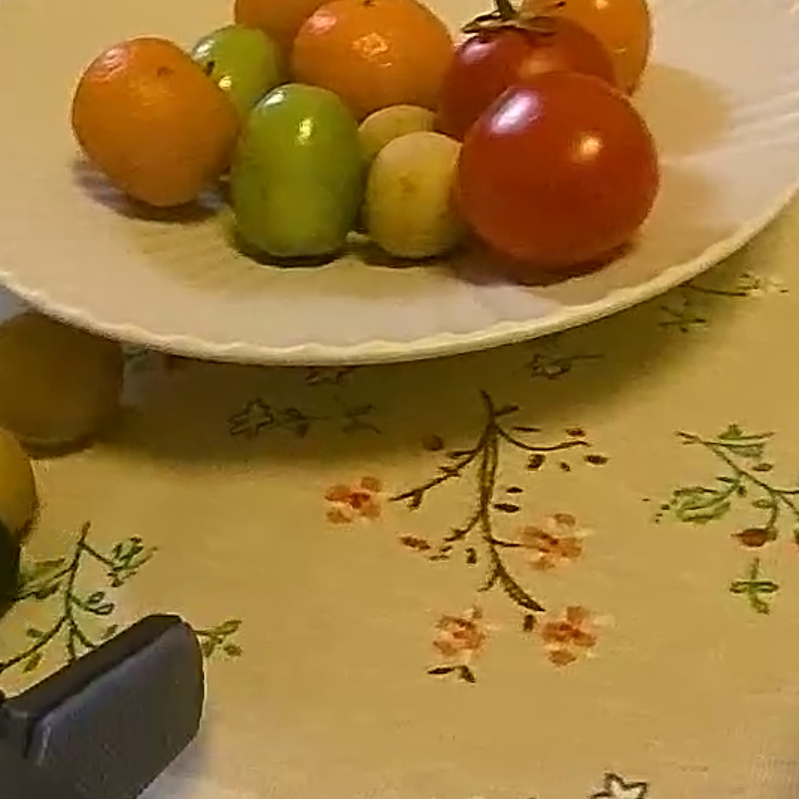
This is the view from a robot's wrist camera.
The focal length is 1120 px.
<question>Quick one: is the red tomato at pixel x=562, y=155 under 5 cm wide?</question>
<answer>Yes</answer>
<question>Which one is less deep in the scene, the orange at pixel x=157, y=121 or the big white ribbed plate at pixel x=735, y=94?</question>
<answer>The orange</answer>
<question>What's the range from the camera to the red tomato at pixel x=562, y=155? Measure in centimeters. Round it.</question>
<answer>About 19 cm</answer>
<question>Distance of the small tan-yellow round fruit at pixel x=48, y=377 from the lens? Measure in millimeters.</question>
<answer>About 197 mm</answer>
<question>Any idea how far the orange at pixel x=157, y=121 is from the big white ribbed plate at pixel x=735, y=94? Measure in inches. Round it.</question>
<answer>About 5 in</answer>
